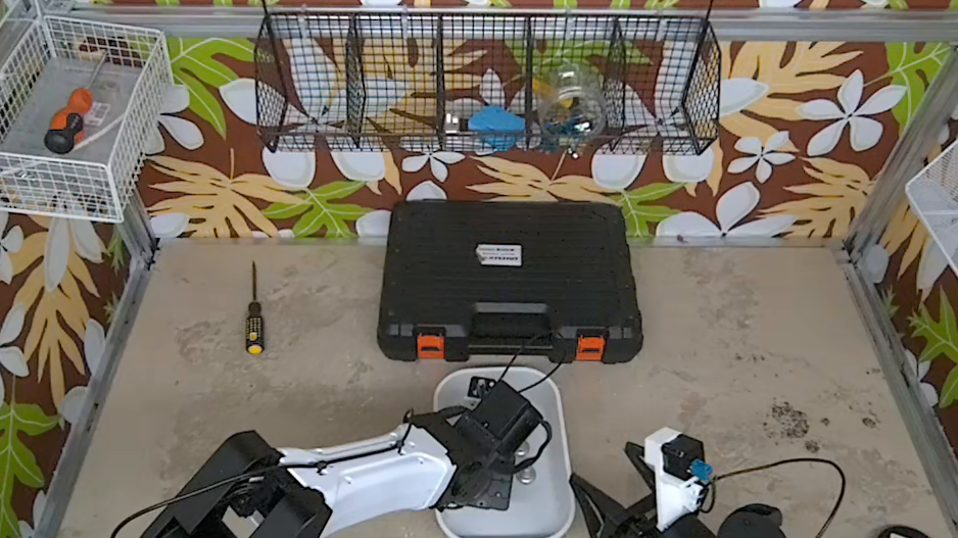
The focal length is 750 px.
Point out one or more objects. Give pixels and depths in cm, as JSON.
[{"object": "yellow black screwdriver", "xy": [254, 316], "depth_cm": 111.2}, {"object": "black tool case", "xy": [480, 279], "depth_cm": 110.4}]
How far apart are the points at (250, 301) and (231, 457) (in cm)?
66.1
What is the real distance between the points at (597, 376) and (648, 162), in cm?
34.8
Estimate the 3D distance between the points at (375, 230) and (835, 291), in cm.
74.9
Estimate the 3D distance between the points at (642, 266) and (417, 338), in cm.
40.6
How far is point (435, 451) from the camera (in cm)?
65.4
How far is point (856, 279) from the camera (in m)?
1.24
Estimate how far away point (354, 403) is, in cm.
103.7
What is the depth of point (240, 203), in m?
1.22
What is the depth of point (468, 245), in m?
1.13
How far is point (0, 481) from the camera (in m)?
0.89
